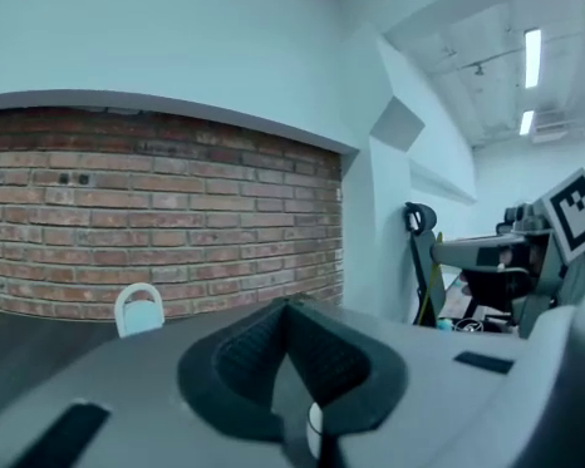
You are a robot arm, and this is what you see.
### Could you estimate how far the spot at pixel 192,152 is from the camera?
Roughly 0.550 metres.

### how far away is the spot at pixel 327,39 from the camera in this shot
Roughly 0.691 metres.

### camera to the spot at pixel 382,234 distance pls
Roughly 0.824 metres.

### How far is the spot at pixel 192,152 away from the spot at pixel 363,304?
Roughly 0.970 metres.

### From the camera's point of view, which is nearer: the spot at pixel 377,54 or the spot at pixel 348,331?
The spot at pixel 348,331.

